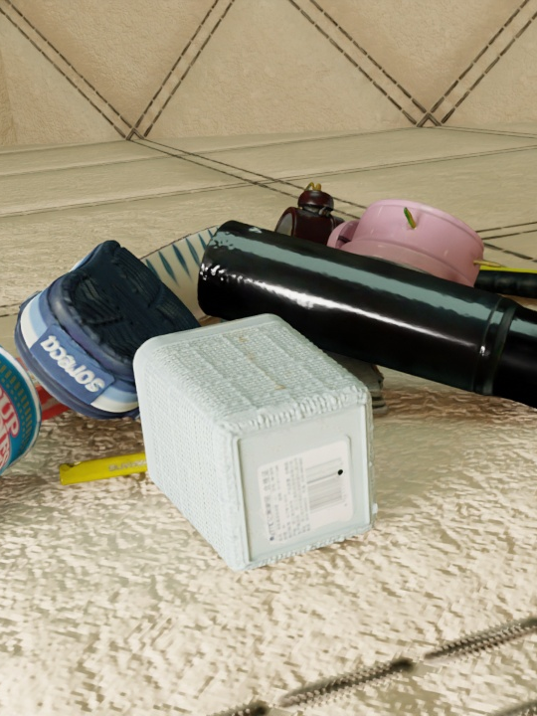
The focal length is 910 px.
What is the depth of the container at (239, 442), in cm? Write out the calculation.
Endpoints: (254, 316), (254, 568)
Real size ≈ 12.7 cm
Size in the image = 568 - 316 = 252 px
Distance = focal length × real size / size in the image = 910 × 12.7 / 252 = 45.9 cm
